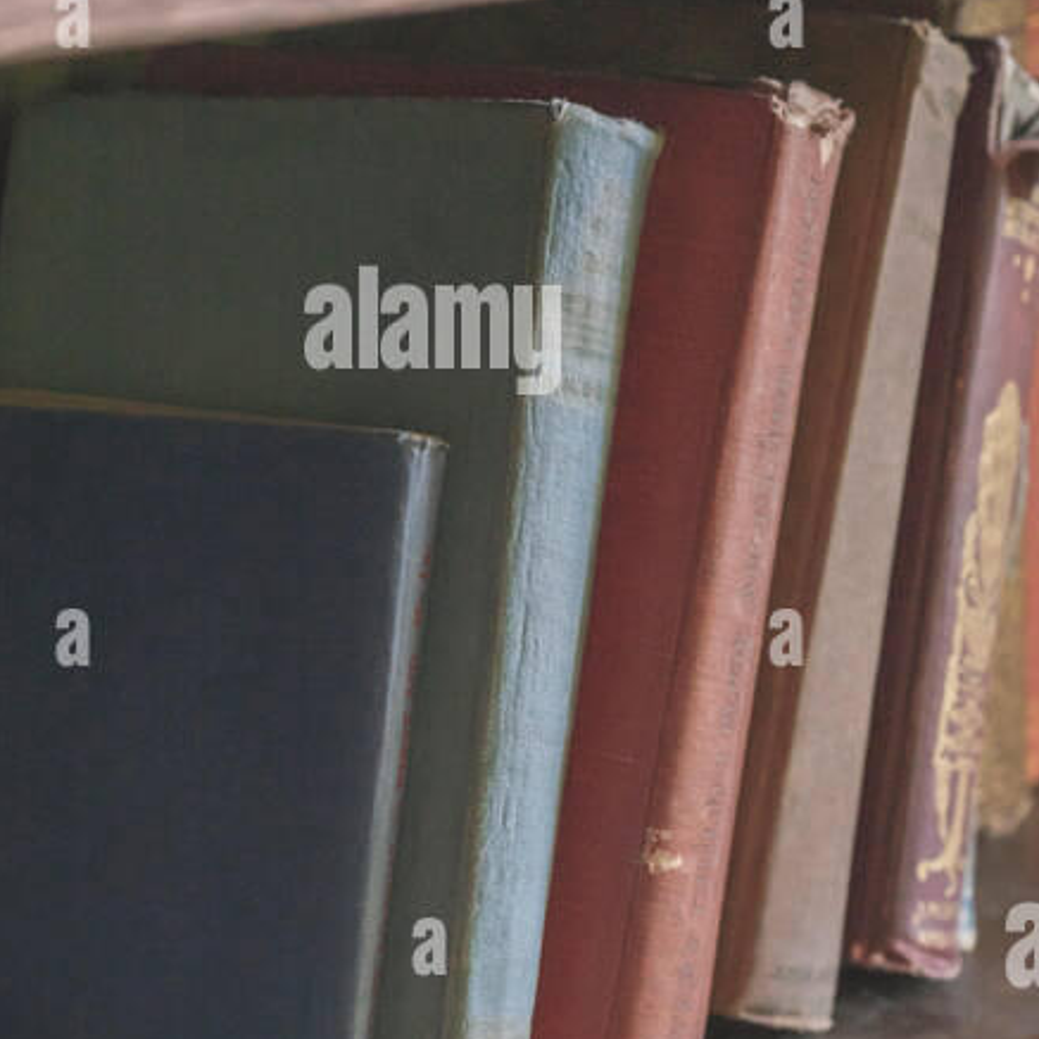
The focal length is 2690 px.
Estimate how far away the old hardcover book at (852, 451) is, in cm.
87.7
